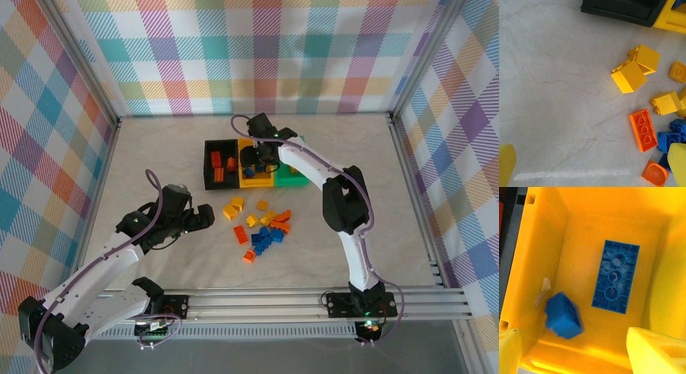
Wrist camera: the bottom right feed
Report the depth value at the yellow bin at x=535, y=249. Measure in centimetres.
Looks like 12.0 cm.

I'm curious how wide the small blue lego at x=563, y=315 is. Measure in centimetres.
I'd estimate 3.3 cm.

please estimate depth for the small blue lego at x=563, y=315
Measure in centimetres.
Roughly 14.0 cm.

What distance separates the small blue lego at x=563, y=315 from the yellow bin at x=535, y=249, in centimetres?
approx 6.0 cm

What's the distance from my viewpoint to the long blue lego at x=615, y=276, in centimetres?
It's 15.1 cm away.

